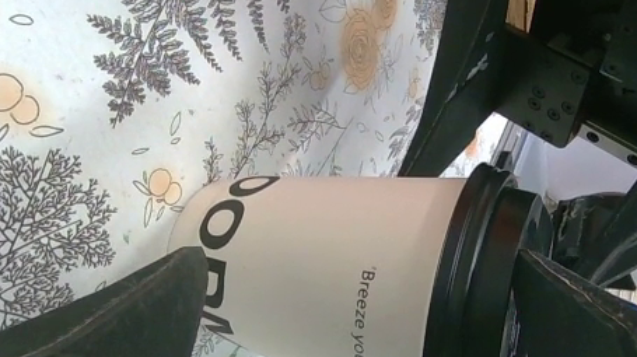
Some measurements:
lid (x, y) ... (480, 317)
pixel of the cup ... (333, 289)
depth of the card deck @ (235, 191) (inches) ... Not found
